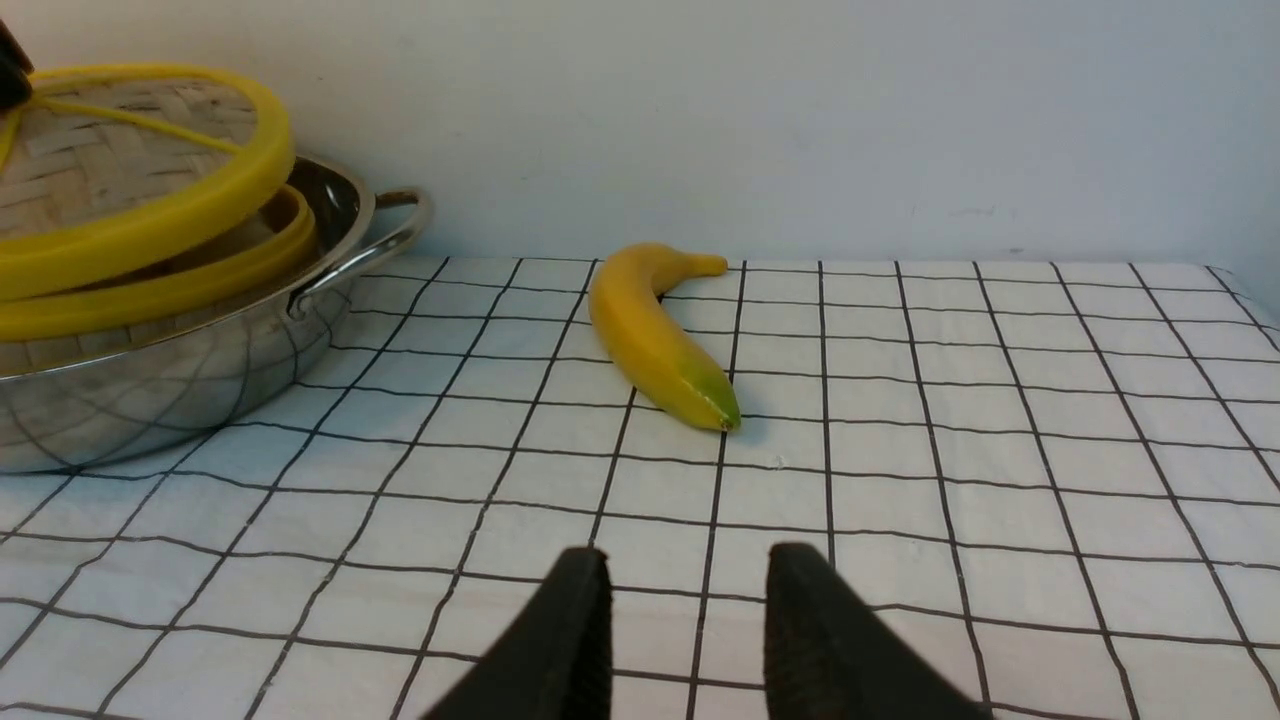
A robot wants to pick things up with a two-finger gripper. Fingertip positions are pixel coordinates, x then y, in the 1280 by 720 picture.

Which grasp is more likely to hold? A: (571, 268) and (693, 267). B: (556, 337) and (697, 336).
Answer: B

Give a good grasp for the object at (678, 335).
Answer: [[556, 322], [691, 325]]

